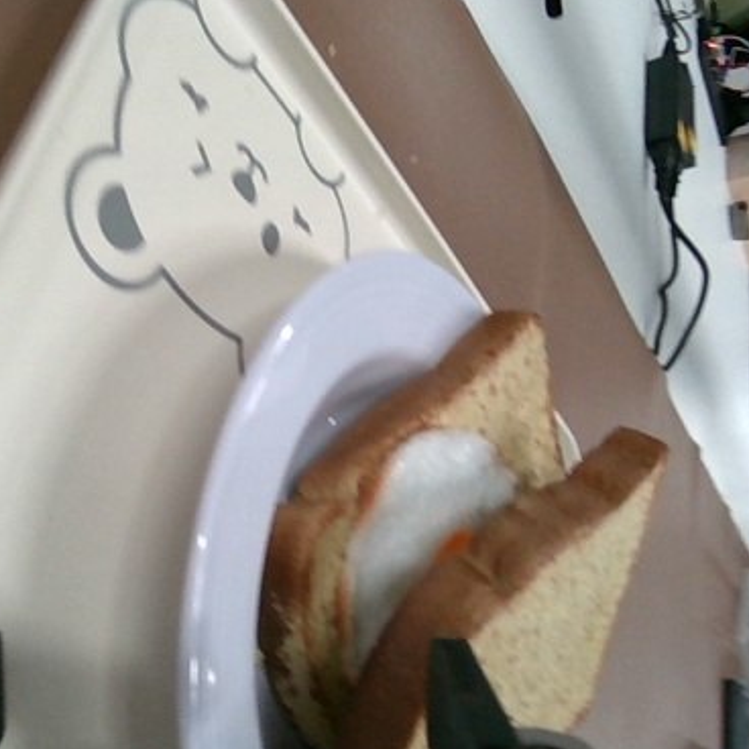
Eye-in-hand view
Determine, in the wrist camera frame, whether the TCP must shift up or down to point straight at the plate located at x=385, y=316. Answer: Up, toward the plate located at x=385, y=316.
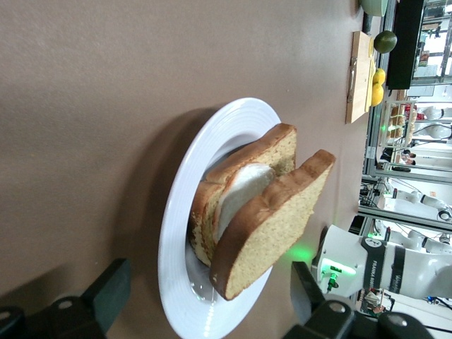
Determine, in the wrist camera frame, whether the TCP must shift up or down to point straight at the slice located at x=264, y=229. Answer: Up, toward the slice located at x=264, y=229.
